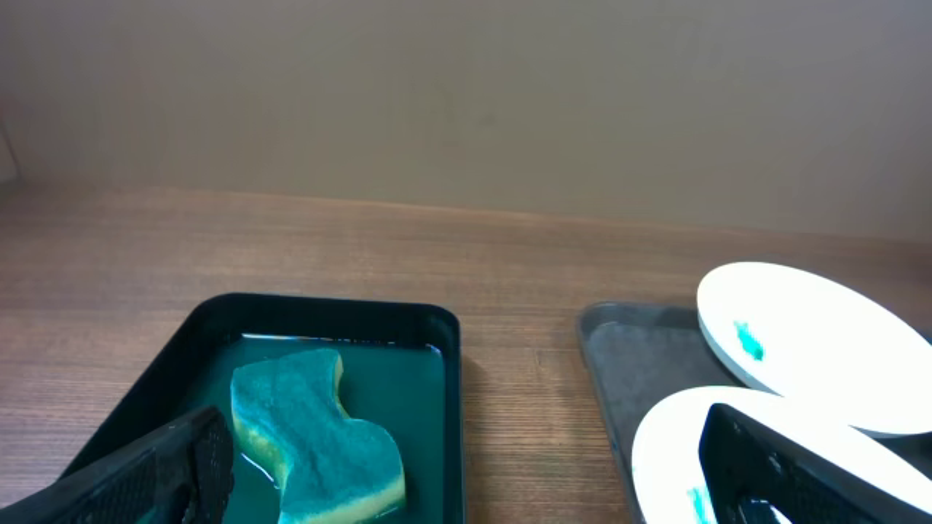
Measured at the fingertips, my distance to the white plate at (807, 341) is 43.8 cm.
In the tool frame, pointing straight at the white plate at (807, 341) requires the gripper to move down.
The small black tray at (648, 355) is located 32.8 cm from the end effector's fingertips.
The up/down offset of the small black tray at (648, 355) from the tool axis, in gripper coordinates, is 16.5 cm down.
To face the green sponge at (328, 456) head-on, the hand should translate 7.2 cm to the left and 12.6 cm down.
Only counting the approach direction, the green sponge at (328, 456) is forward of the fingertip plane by 10.5 cm.
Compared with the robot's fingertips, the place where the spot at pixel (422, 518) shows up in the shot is lower.
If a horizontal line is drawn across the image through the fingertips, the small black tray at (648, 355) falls above it.
